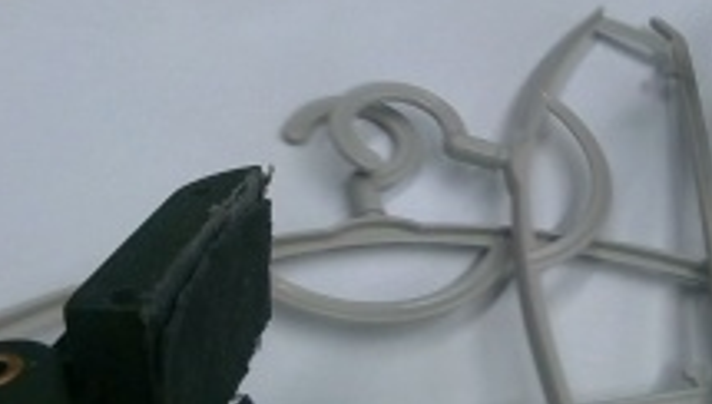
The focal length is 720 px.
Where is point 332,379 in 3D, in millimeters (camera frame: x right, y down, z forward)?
(-8, 66, 277)

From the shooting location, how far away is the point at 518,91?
399mm

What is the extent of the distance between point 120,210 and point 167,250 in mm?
249

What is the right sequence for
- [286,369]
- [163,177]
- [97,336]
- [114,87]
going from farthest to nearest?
[114,87] → [163,177] → [286,369] → [97,336]

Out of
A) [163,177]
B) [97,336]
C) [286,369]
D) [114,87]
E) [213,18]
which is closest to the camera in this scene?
[97,336]

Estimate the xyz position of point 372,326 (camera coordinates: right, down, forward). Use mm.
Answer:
(8, 49, 292)

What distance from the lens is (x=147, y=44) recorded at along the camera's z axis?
38.5 centimetres

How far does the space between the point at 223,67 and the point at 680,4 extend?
319 millimetres

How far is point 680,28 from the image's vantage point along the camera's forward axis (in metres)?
0.459

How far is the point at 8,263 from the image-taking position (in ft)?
0.972

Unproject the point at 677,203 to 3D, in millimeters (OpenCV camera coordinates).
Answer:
(167, 1, 355)

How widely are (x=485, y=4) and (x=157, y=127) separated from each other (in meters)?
0.220

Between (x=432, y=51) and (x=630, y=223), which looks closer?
(x=630, y=223)

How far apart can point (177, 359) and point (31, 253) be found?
0.251 metres

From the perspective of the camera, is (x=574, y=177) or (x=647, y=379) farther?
(x=574, y=177)

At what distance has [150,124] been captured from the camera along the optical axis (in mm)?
350

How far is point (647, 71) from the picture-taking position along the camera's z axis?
1.396ft

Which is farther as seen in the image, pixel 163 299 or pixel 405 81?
pixel 405 81

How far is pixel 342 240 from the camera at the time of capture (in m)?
0.308

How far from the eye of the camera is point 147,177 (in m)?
0.329

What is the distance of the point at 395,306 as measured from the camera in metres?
0.285

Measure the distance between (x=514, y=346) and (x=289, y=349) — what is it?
9.1 cm

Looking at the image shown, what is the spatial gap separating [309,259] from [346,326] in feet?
0.111
